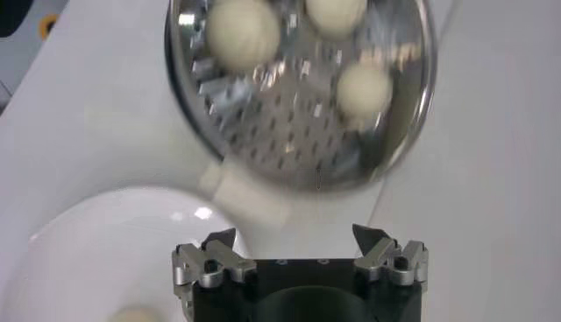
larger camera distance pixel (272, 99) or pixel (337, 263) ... Pixel (272, 99).
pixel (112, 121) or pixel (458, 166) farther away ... Pixel (458, 166).
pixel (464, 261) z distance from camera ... 49.7 centimetres.
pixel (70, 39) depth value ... 37.5 centimetres.
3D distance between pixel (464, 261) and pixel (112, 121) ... 60.4 centimetres.
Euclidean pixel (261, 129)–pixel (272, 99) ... 3.8 centimetres.
